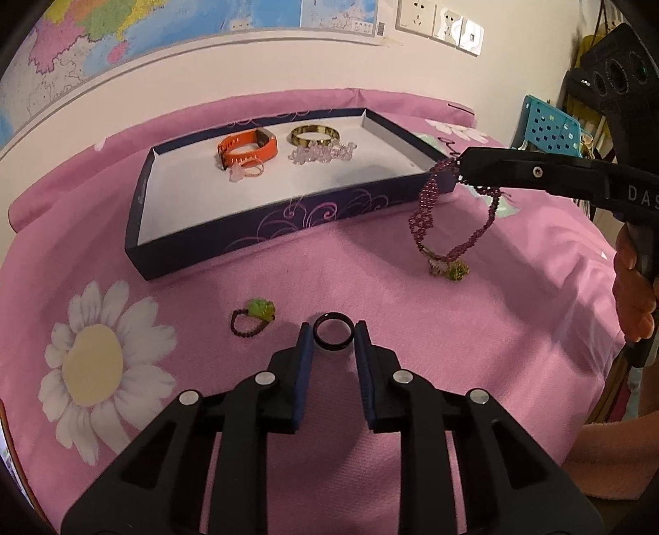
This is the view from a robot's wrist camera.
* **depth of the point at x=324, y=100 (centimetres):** 35.0
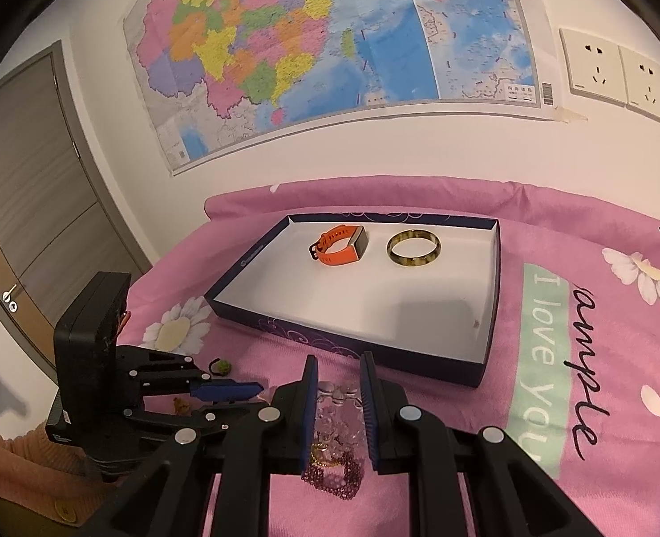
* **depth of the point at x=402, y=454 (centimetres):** 5.8
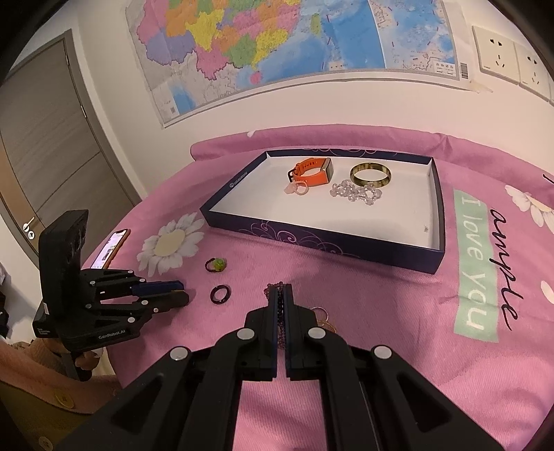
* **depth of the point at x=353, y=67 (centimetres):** 26.5
